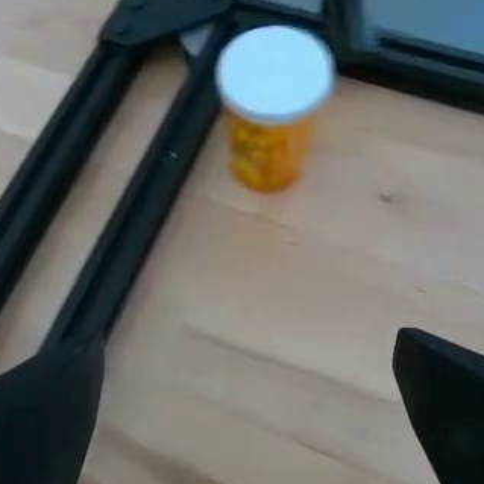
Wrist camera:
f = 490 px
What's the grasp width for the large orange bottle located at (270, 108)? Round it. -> 4 cm
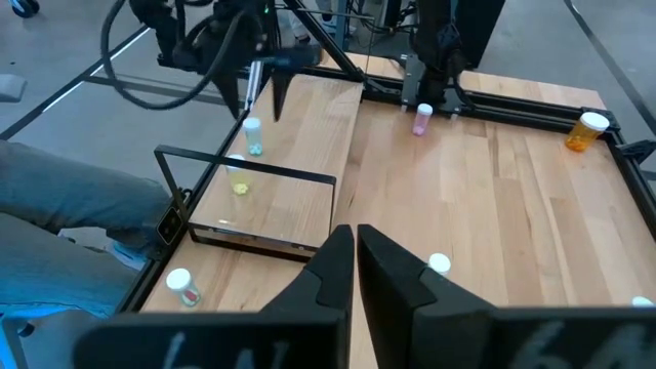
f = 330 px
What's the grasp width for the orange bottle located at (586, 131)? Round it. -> 5 cm
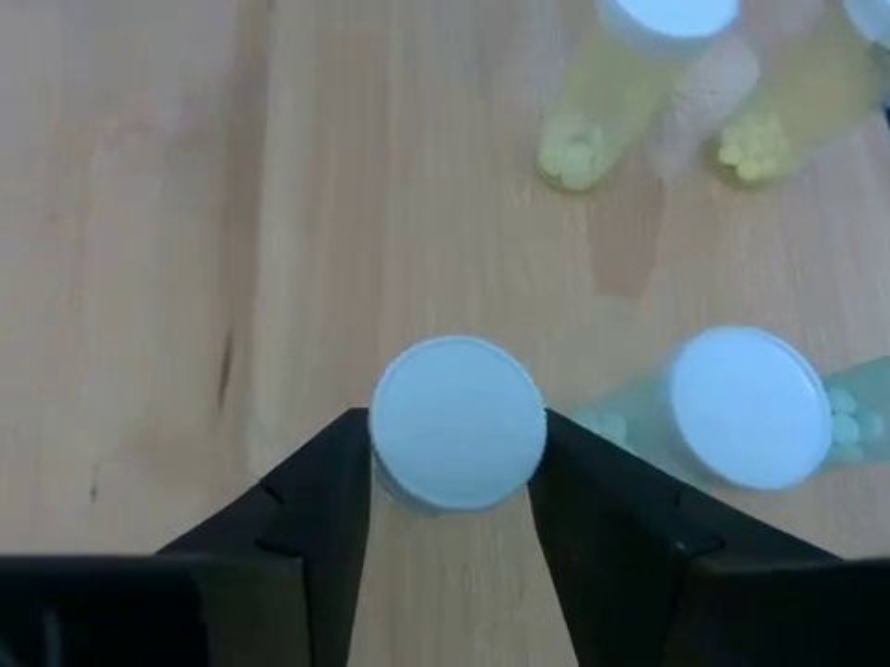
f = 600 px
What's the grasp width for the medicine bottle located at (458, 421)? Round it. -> 3 cm
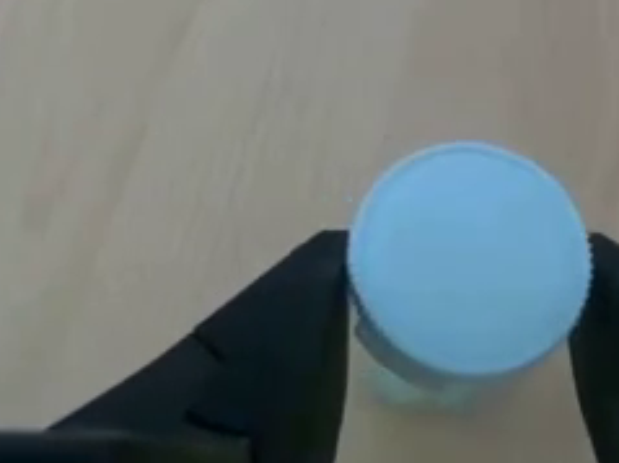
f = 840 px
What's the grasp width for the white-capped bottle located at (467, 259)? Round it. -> 3 cm
